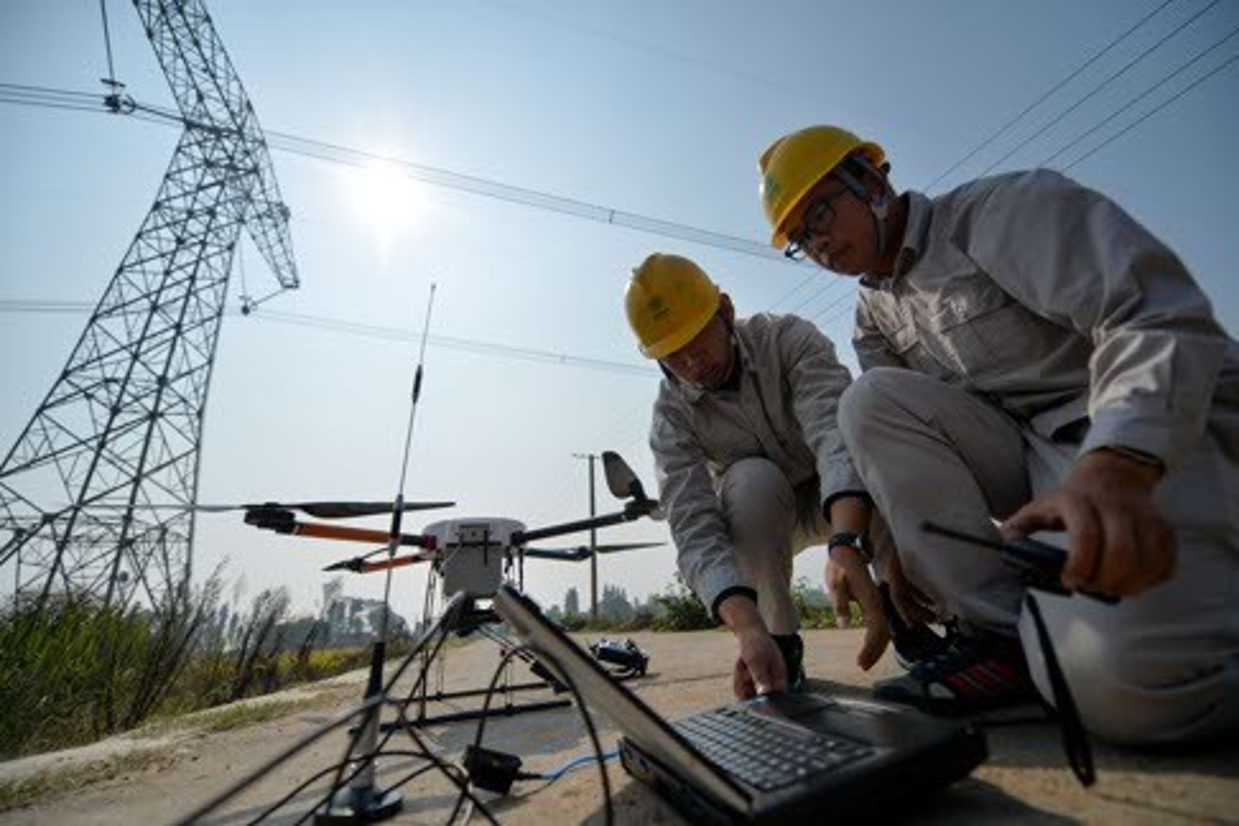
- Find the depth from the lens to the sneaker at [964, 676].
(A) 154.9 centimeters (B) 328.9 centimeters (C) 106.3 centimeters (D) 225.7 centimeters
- C
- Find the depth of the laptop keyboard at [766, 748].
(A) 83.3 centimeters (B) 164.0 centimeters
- A
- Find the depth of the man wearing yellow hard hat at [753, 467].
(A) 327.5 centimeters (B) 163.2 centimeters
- B
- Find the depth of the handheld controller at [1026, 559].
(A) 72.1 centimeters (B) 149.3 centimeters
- A
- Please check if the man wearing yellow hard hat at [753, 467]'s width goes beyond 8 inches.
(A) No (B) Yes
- B
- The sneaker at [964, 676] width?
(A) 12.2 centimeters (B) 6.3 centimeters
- A
